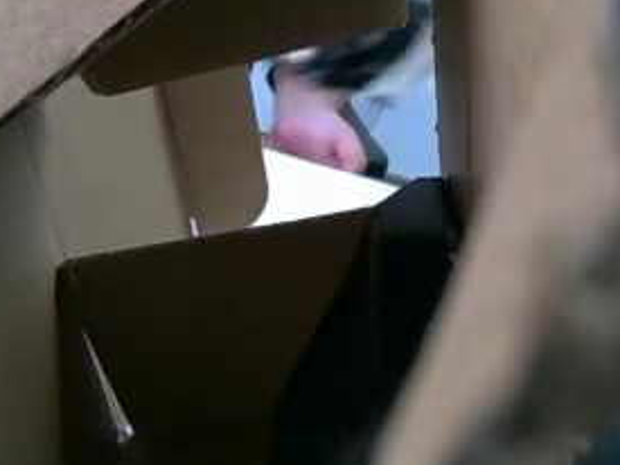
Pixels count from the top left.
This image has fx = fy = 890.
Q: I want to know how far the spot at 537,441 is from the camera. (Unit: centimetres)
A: 7.0 cm
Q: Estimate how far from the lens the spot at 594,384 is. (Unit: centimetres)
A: 6.9 cm
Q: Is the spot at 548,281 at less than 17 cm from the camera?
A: yep
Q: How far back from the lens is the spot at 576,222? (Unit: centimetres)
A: 7.6 cm
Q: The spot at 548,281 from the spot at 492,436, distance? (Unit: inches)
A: 0.5 in
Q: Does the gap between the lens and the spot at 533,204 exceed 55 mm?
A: yep
